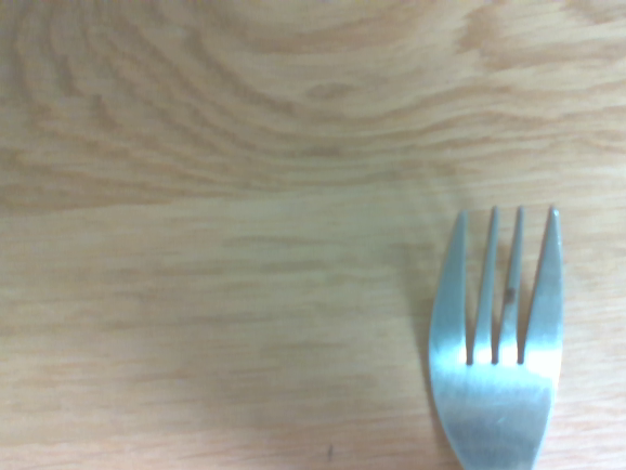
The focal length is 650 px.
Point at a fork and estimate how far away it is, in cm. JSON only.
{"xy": [494, 394], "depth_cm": 14.0}
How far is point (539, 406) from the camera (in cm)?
14.0
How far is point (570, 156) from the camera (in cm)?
14.2
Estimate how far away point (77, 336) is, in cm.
14.4
